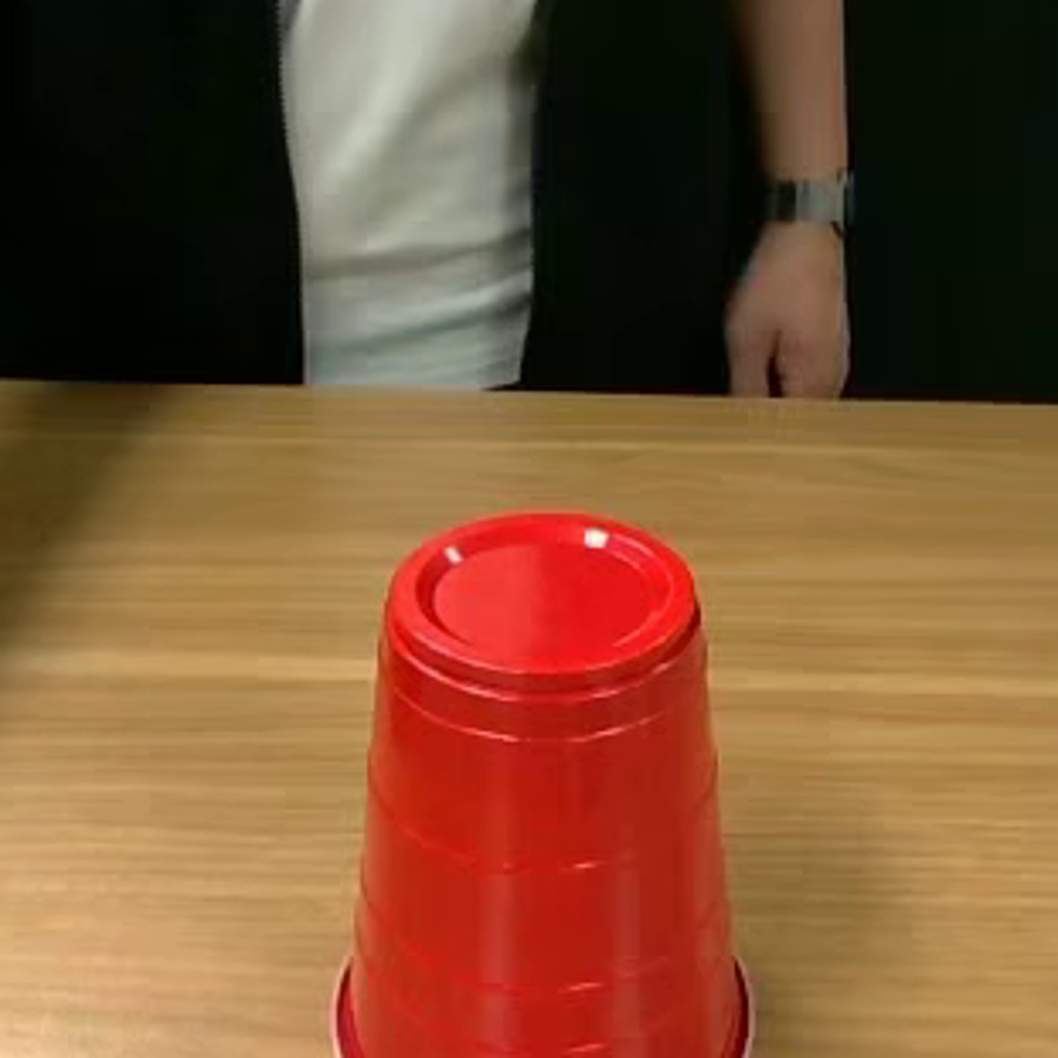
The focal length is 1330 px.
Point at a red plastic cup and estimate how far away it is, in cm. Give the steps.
Pixel: (542, 1005)
Edges: (365, 852), (722, 852)
Size in pixels = 722 - 365 = 357 px
Actual size ~ 7.4 cm
Distance = focal length * actual size / size in pixels = 1330 * 7.4 / 357 = 27.6 cm
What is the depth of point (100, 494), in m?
0.544
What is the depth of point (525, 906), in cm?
25.2
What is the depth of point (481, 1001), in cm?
25.9
